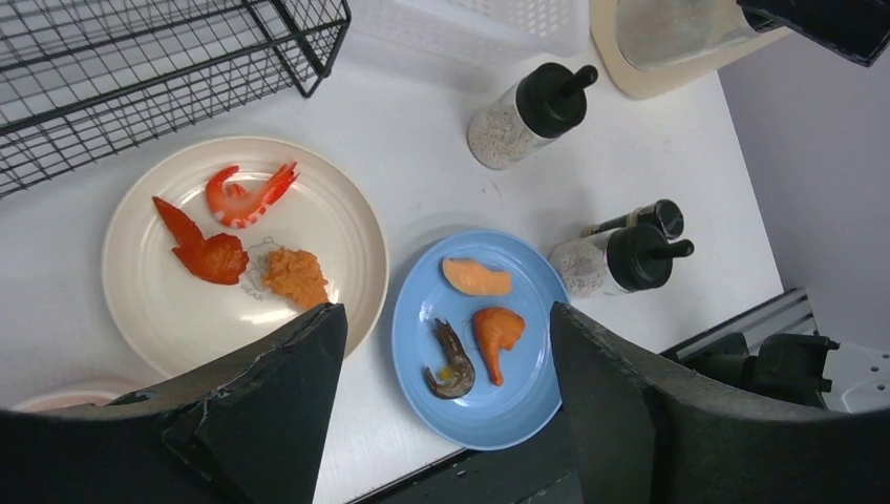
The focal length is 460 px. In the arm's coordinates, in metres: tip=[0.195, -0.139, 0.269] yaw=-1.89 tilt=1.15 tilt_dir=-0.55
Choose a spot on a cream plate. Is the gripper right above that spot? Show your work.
Cream plate: at (187, 319)
Spot straight below the gripper: (303, 339)
Offset right in the picture ≈ -0.084 m
Offset up in the picture ≈ 0.012 m
Picture right, in the arm's axes = (cos(yaw), sin(yaw)) = (cos(-1.89), sin(-1.89)) = (-0.314, -0.949)
Picture up, in the arm's axes = (-sin(yaw), cos(yaw)) = (0.949, -0.314)
Move = offset right × picture right + offset up × picture up = -0.084 × (-0.314, -0.949) + 0.012 × (0.949, -0.314) = (0.038, 0.076) m
New position = tip + move = (0.195, -0.139) + (0.038, 0.076) = (0.233, -0.063) m
Length of the move = √(0.038² + 0.076²) = 0.085 m
Lined up (within 0.02 m)? 0.085 ≥ 0.02, so no
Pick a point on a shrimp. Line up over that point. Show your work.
Shrimp: at (236, 205)
Spot straight below the gripper: (303, 339)
Offset right in the picture ≈ -0.060 m
Offset up in the picture ≈ 0.100 m
Picture right, in the arm's axes = (cos(yaw), sin(yaw)) = (cos(-1.89), sin(-1.89)) = (-0.314, -0.949)
Picture up, in the arm's axes = (-sin(yaw), cos(yaw)) = (0.949, -0.314)
Move = offset right × picture right + offset up × picture up = -0.060 × (-0.314, -0.949) + 0.100 × (0.949, -0.314) = (0.114, 0.026) m
New position = tip + move = (0.195, -0.139) + (0.114, 0.026) = (0.309, -0.113) m
Length of the move = √(0.114² + 0.026²) = 0.117 m
Lined up before moving (within 0.02 m)? 0.117 ≥ 0.02, so no
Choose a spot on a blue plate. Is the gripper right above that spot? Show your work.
Blue plate: at (495, 417)
Spot straight below the gripper: (303, 339)
Offset right in the picture ≈ 0.179 m
Offset up in the picture ≈ -0.067 m
Picture right, in the arm's axes = (cos(yaw), sin(yaw)) = (cos(-1.89), sin(-1.89)) = (-0.314, -0.949)
Picture up, in the arm's axes = (-sin(yaw), cos(yaw)) = (0.949, -0.314)
Move = offset right × picture right + offset up × picture up = 0.179 × (-0.314, -0.949) + (-0.067) × (0.949, -0.314) = (-0.120, -0.149) m
New position = tip + move = (0.195, -0.139) + (-0.120, -0.149) = (0.075, -0.288) m
Length of the move = √((-0.120)² + (-0.149)²) = 0.191 m
Lined up (within 0.02 m)? 0.191 ≥ 0.02, so no
